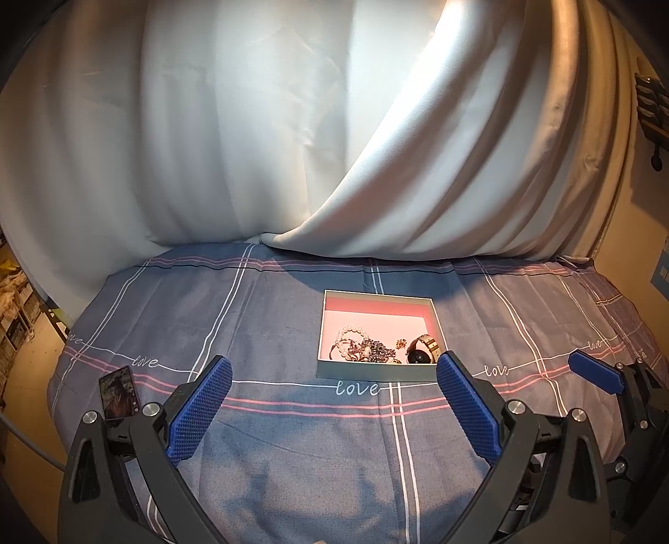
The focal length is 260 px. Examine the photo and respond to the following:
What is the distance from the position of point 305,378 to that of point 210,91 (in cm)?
48.2

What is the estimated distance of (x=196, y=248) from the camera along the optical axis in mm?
624

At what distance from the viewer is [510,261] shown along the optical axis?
64.3 cm

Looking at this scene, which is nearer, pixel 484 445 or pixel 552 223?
pixel 484 445

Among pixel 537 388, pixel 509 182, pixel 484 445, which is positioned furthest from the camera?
pixel 509 182

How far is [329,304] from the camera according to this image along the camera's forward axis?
1.544 feet

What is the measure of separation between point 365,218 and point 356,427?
335mm

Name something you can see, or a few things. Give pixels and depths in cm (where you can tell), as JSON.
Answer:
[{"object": "blue plaid cloth", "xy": [293, 440], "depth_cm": 27.8}, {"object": "pearl bracelet", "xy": [350, 333]}, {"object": "white curtain", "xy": [293, 126], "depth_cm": 41.5}, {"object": "open grey-green box", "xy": [379, 371], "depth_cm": 35.0}, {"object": "wristwatch", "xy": [422, 350]}]

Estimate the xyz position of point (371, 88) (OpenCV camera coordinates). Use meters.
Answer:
(0.056, -0.295, 0.307)

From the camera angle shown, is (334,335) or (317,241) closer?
(334,335)

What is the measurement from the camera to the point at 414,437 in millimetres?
291

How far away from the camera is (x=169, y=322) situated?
0.425 metres

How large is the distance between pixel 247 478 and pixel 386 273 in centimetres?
48.9

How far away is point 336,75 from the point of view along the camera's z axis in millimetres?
333

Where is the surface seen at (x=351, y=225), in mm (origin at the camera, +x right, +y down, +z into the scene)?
(31, -100, 452)

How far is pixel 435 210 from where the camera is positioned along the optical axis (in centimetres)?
43.0

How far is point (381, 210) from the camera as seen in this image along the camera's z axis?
1.400ft

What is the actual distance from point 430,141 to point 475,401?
1.162 feet
